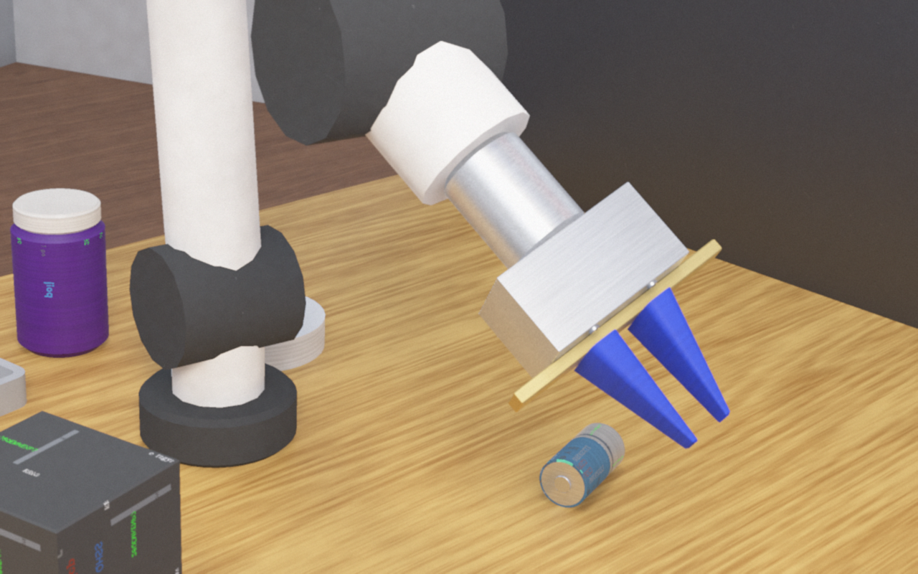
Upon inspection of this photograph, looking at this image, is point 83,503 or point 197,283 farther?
point 197,283

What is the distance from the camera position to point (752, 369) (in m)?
1.22

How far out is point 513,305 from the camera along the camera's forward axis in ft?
2.20

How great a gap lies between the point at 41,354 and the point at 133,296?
0.17 m

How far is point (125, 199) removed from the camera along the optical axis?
13.155 ft

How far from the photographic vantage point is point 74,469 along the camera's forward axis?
62.6 cm

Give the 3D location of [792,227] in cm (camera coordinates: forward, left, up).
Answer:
(136.9, -28.5, 5.1)

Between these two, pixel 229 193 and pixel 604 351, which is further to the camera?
pixel 229 193

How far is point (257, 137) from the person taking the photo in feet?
14.95

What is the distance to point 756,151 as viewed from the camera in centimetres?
137.6

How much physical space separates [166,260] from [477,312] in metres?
0.36

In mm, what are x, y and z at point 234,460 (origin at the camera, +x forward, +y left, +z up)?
(1030, 145, -112)

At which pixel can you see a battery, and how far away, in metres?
(581,465), 0.997 metres

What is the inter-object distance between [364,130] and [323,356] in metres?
0.52

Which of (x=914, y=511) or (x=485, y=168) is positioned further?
(x=914, y=511)

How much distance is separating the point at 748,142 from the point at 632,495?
1.510ft

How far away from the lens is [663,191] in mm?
1460

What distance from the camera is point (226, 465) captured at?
1030 millimetres
